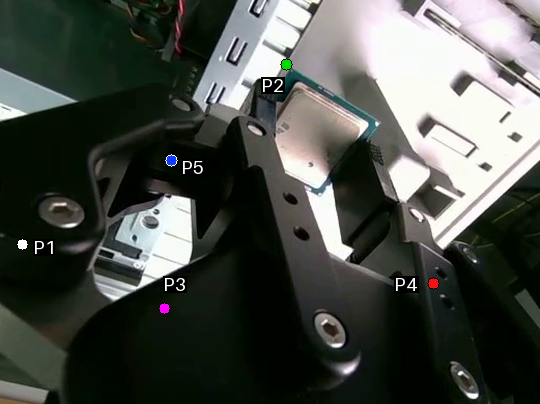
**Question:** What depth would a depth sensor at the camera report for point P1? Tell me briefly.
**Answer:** The camera is 0.060 m from point P1.

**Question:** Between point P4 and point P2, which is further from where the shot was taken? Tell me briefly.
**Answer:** Point P2 is the more distant one.

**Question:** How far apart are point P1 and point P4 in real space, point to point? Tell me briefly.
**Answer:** About 0.083 m apart.

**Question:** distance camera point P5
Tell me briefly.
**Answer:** The camera is 0.110 m from point P5.

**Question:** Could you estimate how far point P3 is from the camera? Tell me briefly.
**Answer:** Somewhere near 0.065 m.

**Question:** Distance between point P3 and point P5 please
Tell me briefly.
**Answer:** Best guess: 0.054 m.

